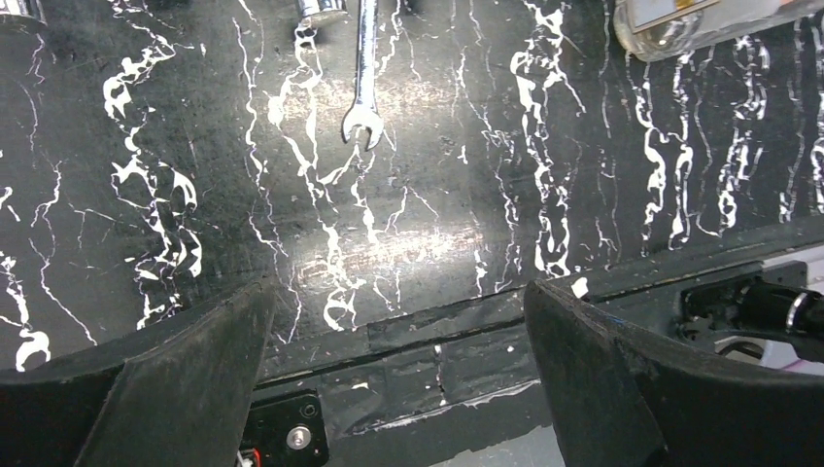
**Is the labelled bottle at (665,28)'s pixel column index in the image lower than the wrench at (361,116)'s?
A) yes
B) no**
B)

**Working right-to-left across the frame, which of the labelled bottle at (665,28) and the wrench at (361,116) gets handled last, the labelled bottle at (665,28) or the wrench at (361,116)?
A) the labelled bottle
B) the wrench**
B)

